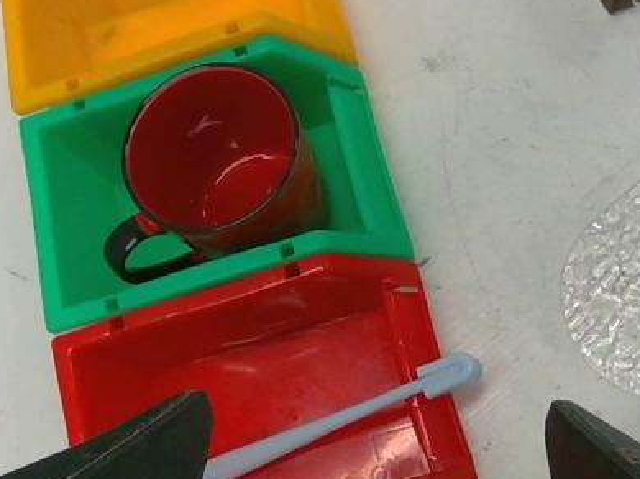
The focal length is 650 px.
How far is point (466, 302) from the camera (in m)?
0.367
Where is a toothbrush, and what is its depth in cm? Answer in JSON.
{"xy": [442, 376], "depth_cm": 30.6}
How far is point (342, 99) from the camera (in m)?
0.353
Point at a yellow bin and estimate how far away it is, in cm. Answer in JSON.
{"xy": [102, 12], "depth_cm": 41.5}
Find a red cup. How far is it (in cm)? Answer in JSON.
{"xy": [220, 168], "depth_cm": 38.0}
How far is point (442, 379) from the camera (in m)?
0.306
